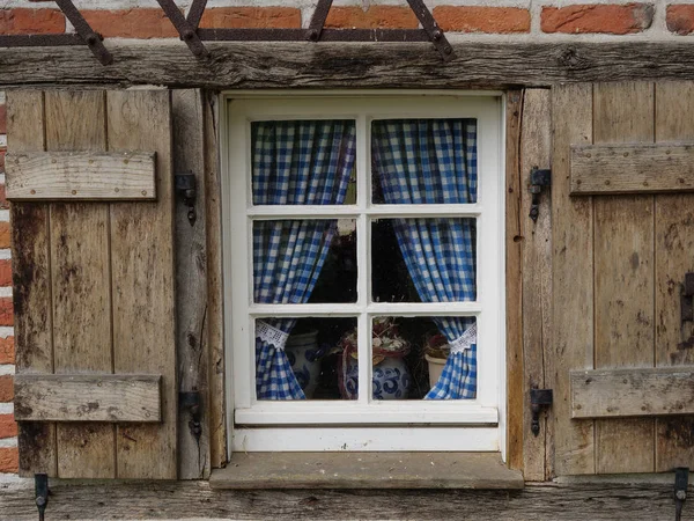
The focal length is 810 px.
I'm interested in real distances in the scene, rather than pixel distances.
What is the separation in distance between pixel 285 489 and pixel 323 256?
789 mm

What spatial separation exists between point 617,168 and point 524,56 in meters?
0.46

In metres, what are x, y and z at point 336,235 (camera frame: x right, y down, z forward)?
(-0.04, -0.09, 2.80)

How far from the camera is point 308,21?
2584mm

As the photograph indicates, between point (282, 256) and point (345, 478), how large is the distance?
78cm

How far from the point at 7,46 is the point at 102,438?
1.25 m

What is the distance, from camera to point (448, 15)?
2.57m

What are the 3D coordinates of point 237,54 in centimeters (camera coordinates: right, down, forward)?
(-35, -65, 256)

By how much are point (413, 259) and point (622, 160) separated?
0.76 m

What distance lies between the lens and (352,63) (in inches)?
101

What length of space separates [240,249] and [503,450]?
1127 mm

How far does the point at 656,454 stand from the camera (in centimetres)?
255

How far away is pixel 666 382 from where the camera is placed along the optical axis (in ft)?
8.25

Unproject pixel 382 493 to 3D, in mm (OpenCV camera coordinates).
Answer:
(116, 767, 2650)

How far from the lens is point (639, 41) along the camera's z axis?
2574 mm

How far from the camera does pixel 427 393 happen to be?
2.86 meters

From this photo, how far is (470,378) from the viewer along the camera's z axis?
2.81 metres

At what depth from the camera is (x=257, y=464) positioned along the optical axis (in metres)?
2.70
